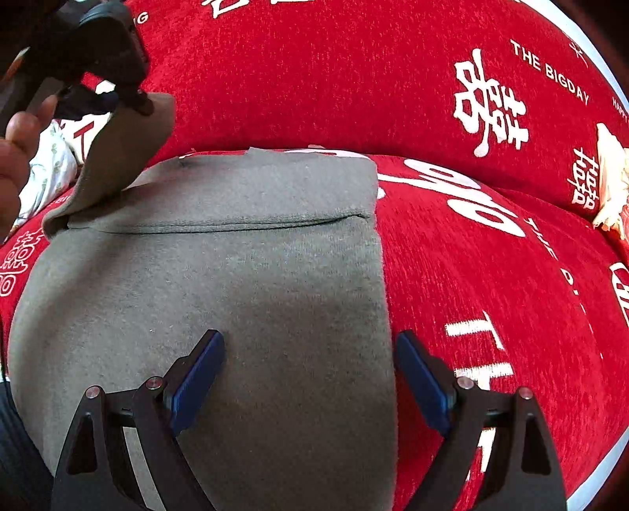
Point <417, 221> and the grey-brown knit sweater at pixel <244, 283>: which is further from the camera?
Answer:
Point <417, 221>
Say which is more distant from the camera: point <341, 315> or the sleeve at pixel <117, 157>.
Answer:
The sleeve at pixel <117, 157>
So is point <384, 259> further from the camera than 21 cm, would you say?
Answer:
No
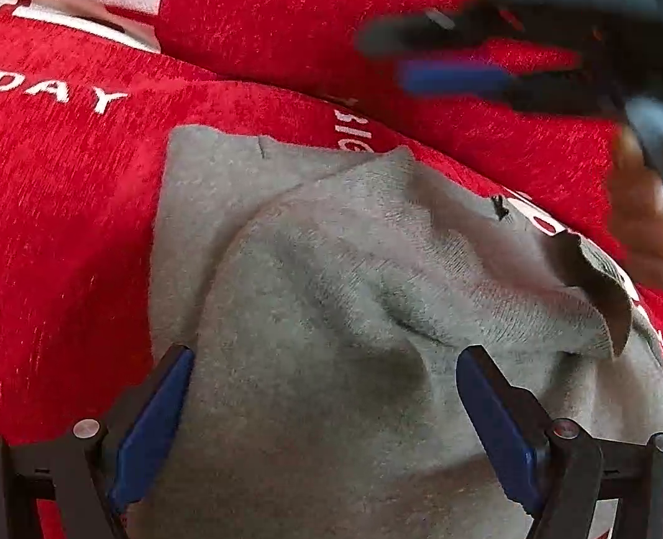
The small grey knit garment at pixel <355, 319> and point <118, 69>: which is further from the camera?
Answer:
Point <118, 69>
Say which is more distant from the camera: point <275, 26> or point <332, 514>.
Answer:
Point <275, 26>
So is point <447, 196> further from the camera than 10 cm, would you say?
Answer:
Yes
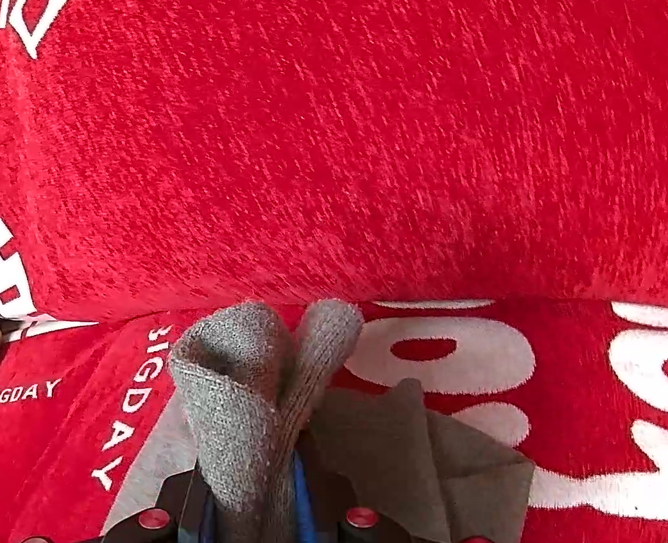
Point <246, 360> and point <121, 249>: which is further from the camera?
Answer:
Point <121, 249>
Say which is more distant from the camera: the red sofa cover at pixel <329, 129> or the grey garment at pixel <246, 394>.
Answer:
The red sofa cover
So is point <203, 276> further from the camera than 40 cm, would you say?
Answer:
No
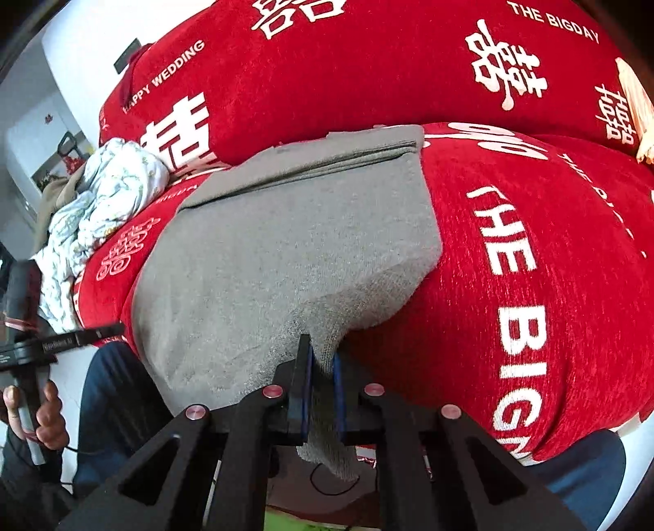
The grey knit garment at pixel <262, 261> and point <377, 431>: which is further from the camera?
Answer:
The grey knit garment at pixel <262, 261>
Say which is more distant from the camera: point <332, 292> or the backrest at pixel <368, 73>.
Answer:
The backrest at pixel <368, 73>
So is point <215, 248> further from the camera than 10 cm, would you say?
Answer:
Yes
